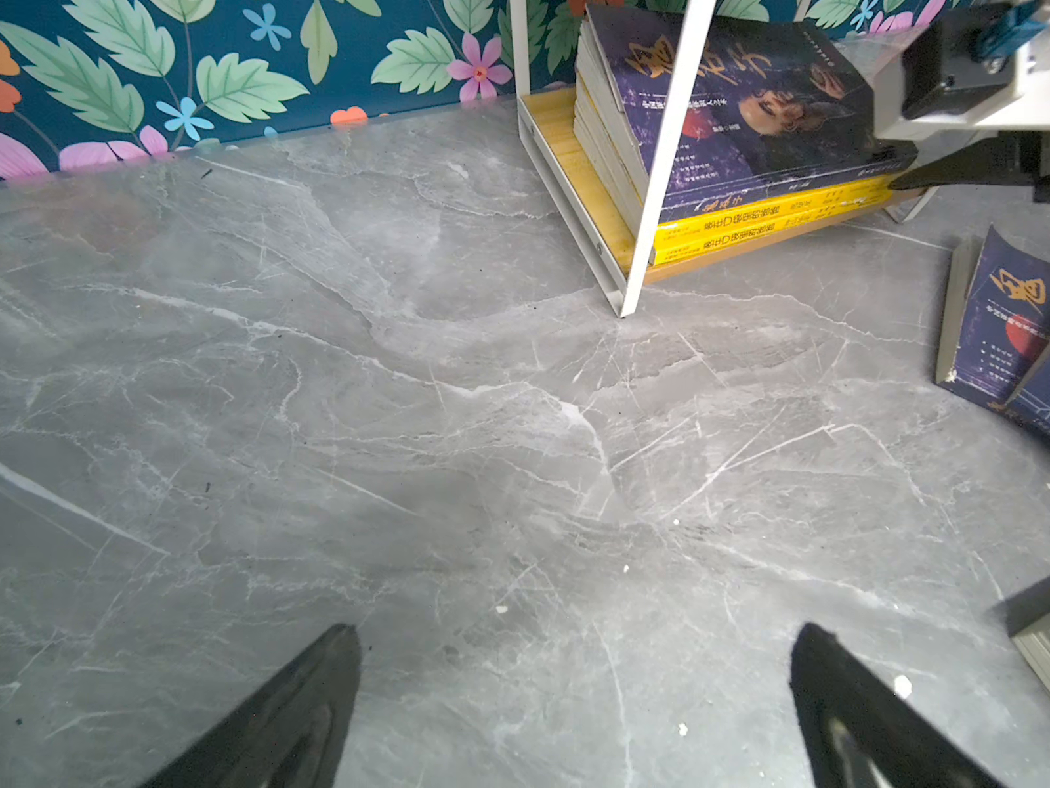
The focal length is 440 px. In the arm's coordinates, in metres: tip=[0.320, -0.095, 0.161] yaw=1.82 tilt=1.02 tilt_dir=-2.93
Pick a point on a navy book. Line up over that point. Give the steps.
Navy book: at (780, 116)
Spot straight below the gripper: (555, 674)
Error right in the picture ≈ 0.149 m
Error up in the picture ≈ 0.315 m
Picture right, in the arm's axes = (cos(yaw), sin(yaw)) = (cos(1.82), sin(1.82)) = (-0.247, 0.969)
Picture up, in the arm's axes = (-sin(yaw), cos(yaw)) = (-0.969, -0.247)
Move = error right * picture right + error up * picture up = 0.149 * (-0.247, 0.969) + 0.315 * (-0.969, -0.247) = (-0.342, 0.067) m
Goal = tip + move = (0.320, -0.095) + (-0.342, 0.067) = (-0.022, -0.028) m
Distance to move = sqrt((-0.342)^2 + 0.067^2) = 0.349 m
Lined up before the move (within 0.02 m)? 0.349 >= 0.02, so no
